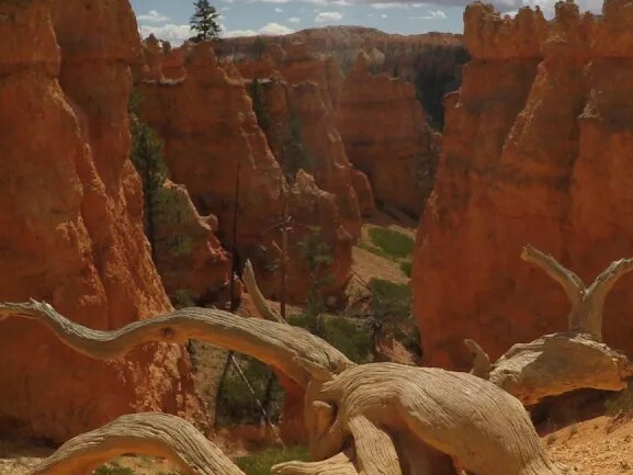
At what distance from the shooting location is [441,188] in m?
22.4

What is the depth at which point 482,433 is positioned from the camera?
7.29 metres

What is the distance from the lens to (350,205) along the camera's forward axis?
42209 millimetres

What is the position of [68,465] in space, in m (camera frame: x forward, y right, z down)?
(7.58, -1.65, 1.54)

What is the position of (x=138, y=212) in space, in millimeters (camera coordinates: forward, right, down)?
(20608, -3248, -470)

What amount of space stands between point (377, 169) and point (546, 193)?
110 feet

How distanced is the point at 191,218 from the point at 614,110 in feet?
45.9

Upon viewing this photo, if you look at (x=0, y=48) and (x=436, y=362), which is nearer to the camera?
(x=0, y=48)

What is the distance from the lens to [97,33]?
1930 cm

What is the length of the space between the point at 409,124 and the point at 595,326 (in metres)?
43.9

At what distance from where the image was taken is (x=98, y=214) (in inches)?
701

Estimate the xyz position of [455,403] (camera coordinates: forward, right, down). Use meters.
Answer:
(7.38, 0.96, 1.14)

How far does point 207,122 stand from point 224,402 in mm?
12654

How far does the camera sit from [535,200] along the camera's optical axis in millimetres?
18814

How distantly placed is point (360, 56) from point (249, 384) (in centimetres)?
3227

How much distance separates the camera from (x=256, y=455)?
15211 mm

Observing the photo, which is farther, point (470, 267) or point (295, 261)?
point (295, 261)

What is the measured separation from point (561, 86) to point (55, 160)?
8552 mm

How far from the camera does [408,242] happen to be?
47581 mm

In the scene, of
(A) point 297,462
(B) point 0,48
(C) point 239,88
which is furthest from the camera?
(C) point 239,88

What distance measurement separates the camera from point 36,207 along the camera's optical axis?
16.7 metres

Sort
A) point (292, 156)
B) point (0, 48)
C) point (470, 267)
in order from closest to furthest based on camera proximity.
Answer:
point (0, 48), point (470, 267), point (292, 156)

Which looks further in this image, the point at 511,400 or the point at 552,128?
the point at 552,128
